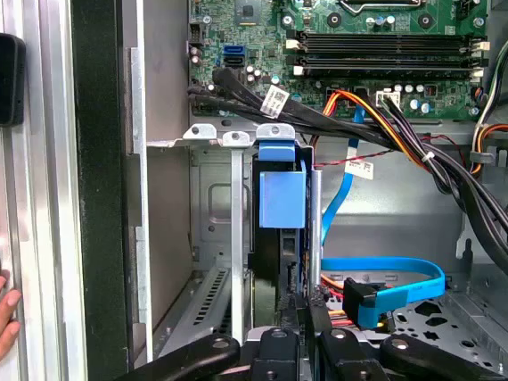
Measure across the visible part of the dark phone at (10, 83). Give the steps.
Physical span ≈ 7.7 cm
Endpoints: (10, 35), (10, 125)
Apparent span = 125 - 35 = 90 px
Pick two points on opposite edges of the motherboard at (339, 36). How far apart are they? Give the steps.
Physical span ≈ 23.9 cm
Endpoints: (189, 36), (485, 36)
Apparent span = 485 - 189 = 296 px
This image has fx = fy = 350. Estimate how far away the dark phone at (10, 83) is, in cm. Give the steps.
Depth = focal length · physical span / apparent span = 350 · 7.7 / 90 = 29.9 cm
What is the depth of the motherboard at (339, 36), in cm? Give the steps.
Depth = focal length · physical span / apparent span = 350 · 23.9 / 296 = 28.3 cm
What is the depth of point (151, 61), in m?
0.216
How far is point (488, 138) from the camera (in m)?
0.273
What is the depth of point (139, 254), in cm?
15.5
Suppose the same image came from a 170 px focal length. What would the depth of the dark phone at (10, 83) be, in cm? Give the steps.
Depth = focal length · physical span / apparent span = 170 · 7.7 / 90 = 14.5 cm
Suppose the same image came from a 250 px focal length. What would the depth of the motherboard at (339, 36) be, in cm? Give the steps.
Depth = focal length · physical span / apparent span = 250 · 23.9 / 296 = 20.2 cm
